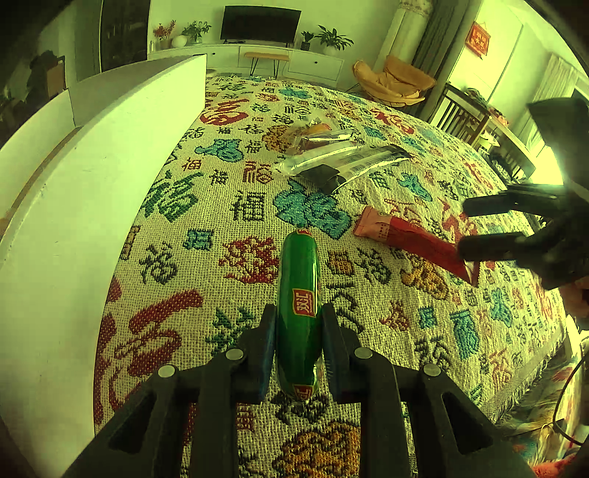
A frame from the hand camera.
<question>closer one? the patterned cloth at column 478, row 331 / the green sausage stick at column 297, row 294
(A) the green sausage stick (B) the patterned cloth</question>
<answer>A</answer>
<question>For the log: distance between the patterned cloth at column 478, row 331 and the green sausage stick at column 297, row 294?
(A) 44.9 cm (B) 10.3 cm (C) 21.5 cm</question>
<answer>C</answer>
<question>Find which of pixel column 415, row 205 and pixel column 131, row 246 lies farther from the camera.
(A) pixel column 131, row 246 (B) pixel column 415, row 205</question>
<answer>B</answer>
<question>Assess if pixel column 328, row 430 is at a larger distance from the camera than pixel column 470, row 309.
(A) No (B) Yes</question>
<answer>A</answer>
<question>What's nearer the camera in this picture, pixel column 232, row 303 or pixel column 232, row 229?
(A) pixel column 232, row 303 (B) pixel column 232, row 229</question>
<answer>A</answer>
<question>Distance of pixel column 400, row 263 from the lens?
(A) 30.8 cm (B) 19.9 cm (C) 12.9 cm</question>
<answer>B</answer>
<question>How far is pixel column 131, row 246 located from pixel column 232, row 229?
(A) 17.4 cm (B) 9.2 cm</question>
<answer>B</answer>
